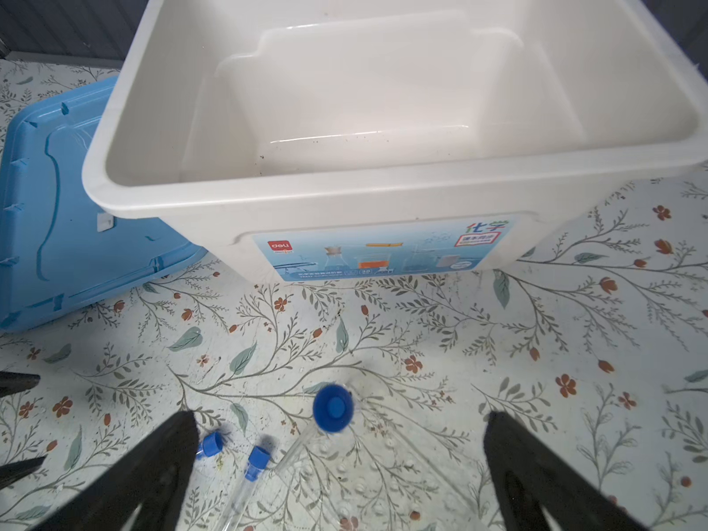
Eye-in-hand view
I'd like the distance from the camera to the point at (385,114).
about 0.353 m
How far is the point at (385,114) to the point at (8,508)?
about 0.497 m
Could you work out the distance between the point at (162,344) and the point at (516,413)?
about 0.327 m
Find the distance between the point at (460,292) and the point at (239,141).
about 0.273 m
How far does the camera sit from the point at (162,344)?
about 0.287 m
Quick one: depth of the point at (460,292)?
about 0.298 m
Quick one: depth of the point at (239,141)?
about 0.314 m
